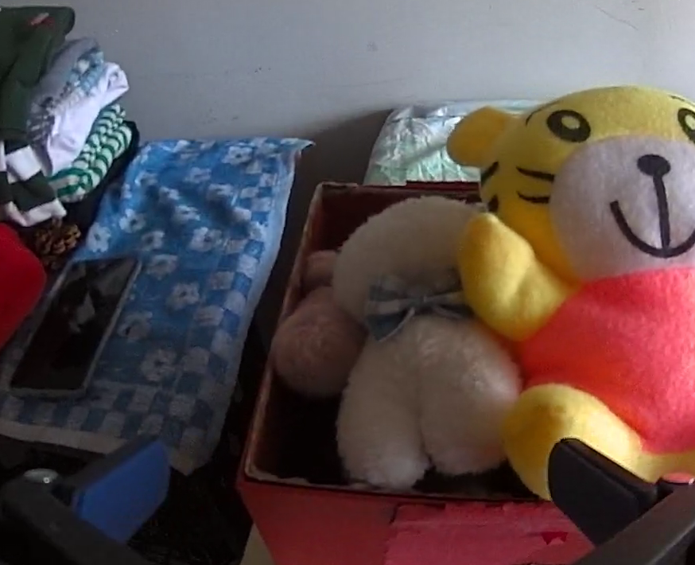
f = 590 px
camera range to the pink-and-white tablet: no pink-and-white tablet in view
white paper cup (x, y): not found
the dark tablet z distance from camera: 46.8 cm
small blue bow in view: yes
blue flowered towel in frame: yes
